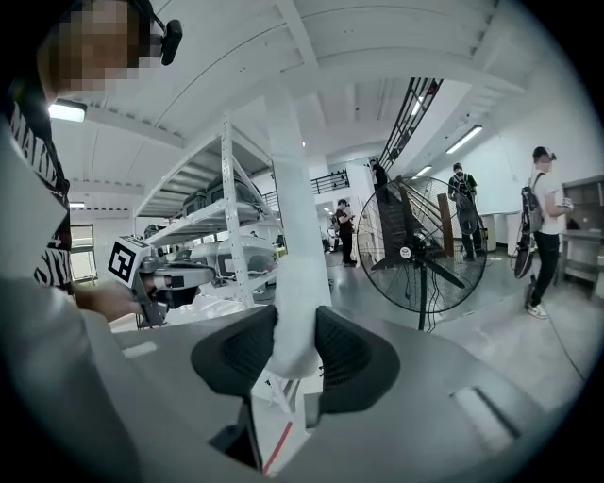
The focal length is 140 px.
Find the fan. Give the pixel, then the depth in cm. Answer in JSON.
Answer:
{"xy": [420, 255], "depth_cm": 62.7}

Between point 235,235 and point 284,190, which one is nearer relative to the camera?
point 235,235

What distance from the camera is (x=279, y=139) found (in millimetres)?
977

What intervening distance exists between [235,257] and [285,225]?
0.48 metres

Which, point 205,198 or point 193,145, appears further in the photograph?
point 193,145

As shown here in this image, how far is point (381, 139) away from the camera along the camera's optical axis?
4.78 meters

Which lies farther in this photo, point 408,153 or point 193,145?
point 408,153

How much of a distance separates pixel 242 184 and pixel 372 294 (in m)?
2.04

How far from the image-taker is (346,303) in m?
1.75

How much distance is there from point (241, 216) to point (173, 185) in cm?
71.4

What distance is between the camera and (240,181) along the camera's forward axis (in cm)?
77.7

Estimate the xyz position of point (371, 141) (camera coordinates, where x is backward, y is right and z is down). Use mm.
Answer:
(-5137, 3081, -4218)

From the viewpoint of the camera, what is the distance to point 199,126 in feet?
4.34

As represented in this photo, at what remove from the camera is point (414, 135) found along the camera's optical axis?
2203 millimetres

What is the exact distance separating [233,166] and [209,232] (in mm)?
1005

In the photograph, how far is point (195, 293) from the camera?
24.3cm

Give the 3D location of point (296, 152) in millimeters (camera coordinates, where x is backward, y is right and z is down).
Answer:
(-955, -28, -636)

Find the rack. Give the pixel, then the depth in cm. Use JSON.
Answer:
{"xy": [232, 219], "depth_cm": 59.7}

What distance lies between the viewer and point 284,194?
3.258 ft
